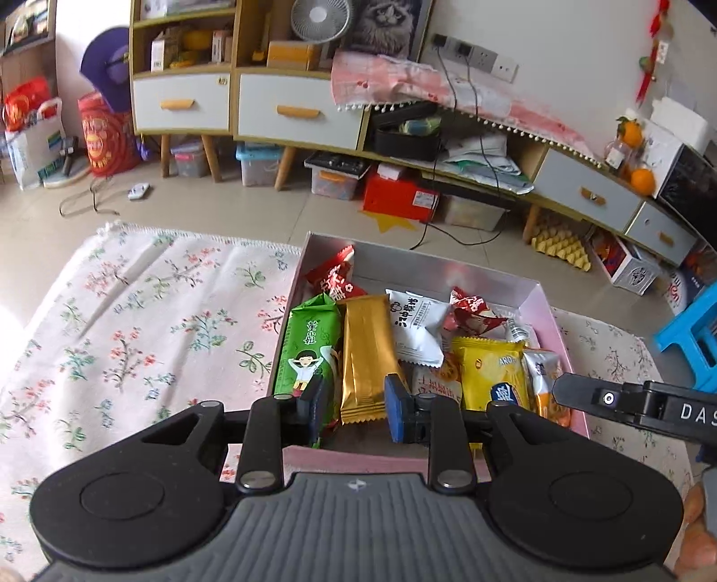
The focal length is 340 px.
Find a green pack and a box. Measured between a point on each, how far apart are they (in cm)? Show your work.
Green pack: pixel (309, 350), depth: about 20.7 cm
Box: pixel (399, 197), depth: about 97.0 cm
Offset in the image plane: about 39.0 cm
Depth offset = 97.0 - 20.7 = 76.3 cm
Straight-line distance = sqrt(offset in the image plane^2 + depth offset^2) = sqrt(39.0^2 + 76.3^2) = 85.7 cm
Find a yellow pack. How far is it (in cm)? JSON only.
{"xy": [491, 366], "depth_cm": 22.7}
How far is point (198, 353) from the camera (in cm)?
24.2
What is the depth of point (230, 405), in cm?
22.1
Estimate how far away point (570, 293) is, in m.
0.95
